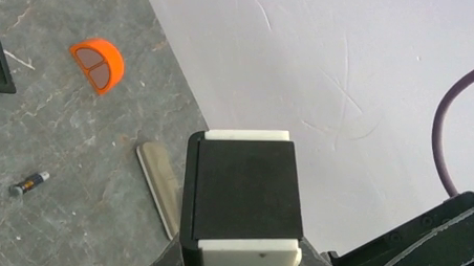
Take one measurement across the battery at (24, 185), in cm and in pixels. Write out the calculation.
True span ≈ 4.0 cm
Endpoints: (10, 193), (47, 173)
Span in the image = √((47 - 10)² + (193 - 173)²) = 42 px
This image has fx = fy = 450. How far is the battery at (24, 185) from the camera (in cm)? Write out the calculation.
Depth = focal length · true span / span in the image = 450 · 4.0 / 42 = 42.9 cm
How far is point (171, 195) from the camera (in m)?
0.59
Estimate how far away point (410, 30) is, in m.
0.71
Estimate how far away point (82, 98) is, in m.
0.52
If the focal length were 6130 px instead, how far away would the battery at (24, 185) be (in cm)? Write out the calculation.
Depth = focal length · true span / span in the image = 6130 · 4.0 / 42 = 583.8 cm
